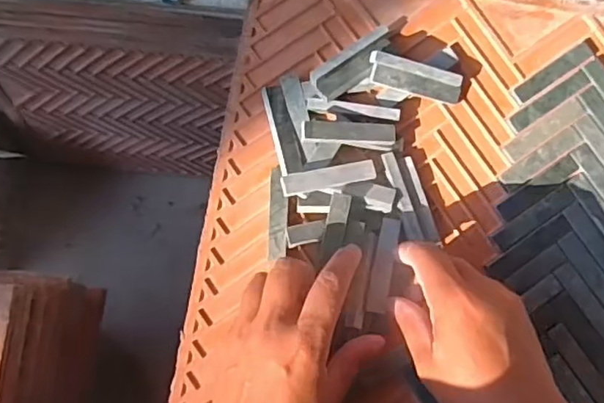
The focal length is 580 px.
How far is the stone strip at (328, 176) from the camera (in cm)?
37.9
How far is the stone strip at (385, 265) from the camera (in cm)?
38.2
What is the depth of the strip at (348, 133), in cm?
38.2
